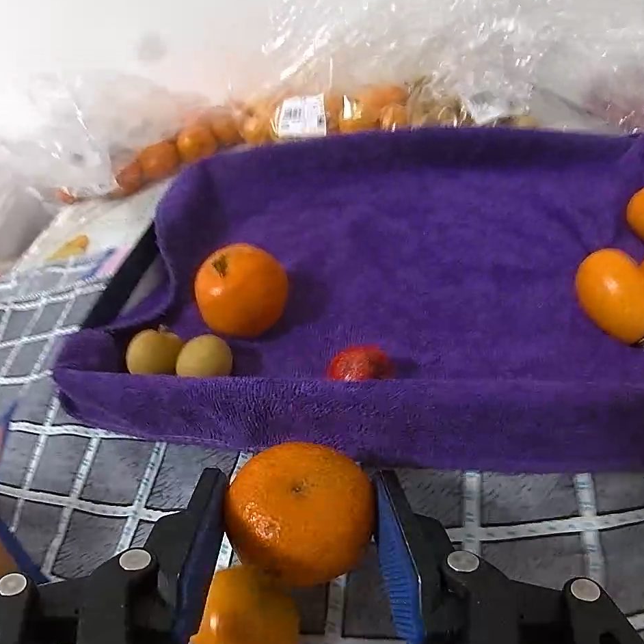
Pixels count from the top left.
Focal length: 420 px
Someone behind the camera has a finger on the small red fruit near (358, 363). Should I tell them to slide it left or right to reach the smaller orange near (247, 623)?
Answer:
Left
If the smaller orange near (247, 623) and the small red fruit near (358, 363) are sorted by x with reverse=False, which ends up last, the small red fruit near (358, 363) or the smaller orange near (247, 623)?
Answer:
The small red fruit
